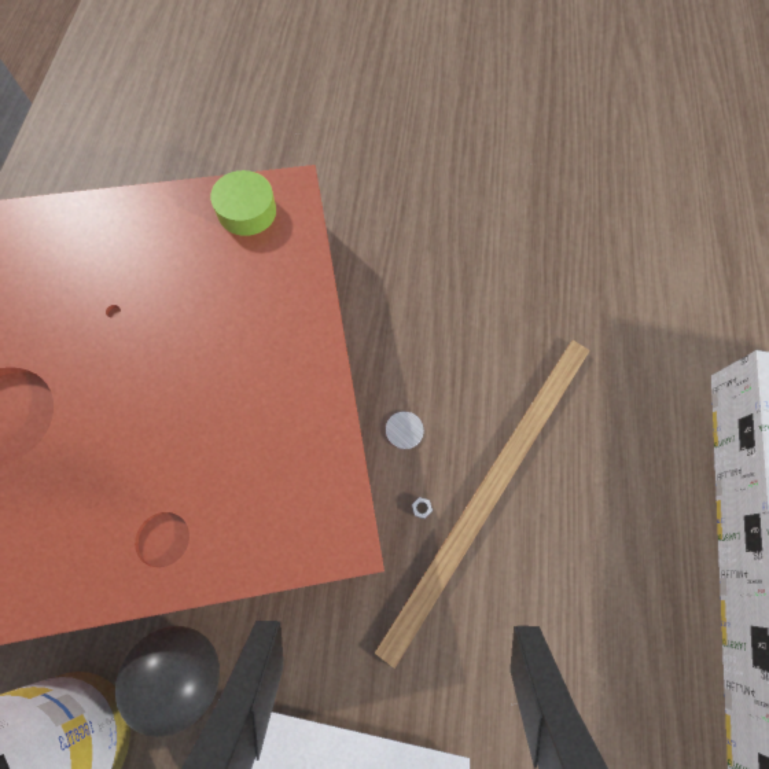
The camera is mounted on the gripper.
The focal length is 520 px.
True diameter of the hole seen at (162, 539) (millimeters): 23 millimeters
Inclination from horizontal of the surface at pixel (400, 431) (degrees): 0°
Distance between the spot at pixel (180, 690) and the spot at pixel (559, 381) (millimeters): 244 millimeters
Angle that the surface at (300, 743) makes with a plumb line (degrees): 52°
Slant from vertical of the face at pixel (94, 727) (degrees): 0°
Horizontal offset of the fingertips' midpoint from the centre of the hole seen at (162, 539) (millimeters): 101 millimeters
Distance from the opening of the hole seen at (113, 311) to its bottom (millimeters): 3 millimeters
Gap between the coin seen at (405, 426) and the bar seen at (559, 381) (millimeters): 41 millimeters
